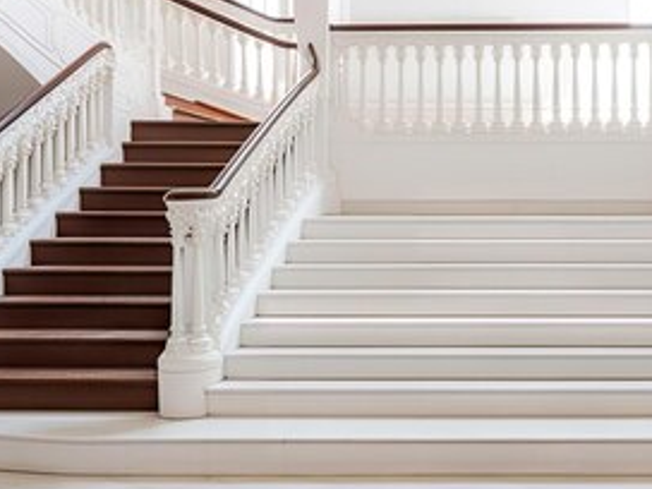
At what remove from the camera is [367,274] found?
626cm

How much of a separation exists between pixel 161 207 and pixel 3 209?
40.6 inches

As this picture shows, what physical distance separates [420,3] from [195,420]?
313 inches

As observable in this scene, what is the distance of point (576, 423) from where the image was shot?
4697 mm

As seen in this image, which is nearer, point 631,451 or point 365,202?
point 631,451

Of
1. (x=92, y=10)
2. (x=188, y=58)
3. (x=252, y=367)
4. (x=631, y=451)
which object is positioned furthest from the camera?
(x=188, y=58)

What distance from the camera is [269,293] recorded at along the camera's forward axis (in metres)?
6.03

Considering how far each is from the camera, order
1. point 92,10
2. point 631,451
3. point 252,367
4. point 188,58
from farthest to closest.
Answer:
1. point 188,58
2. point 92,10
3. point 252,367
4. point 631,451

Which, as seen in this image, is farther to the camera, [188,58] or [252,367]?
[188,58]

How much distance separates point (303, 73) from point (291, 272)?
204cm

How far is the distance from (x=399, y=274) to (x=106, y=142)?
2881 millimetres

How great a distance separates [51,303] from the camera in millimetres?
6217

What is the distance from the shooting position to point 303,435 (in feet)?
15.4

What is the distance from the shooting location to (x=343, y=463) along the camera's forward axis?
459cm

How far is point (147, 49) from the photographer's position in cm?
875

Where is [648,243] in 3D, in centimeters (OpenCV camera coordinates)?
(213, 0, 619)

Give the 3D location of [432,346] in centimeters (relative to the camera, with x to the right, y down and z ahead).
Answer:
(61, 59, 556)

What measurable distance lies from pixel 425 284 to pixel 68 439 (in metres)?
2.35

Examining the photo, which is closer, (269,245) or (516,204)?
(269,245)

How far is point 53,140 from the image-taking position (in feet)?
23.9

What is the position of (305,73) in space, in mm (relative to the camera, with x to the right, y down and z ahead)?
(-146, -1308, 7475)

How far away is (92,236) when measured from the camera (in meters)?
7.07

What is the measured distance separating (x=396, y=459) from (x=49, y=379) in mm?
2009
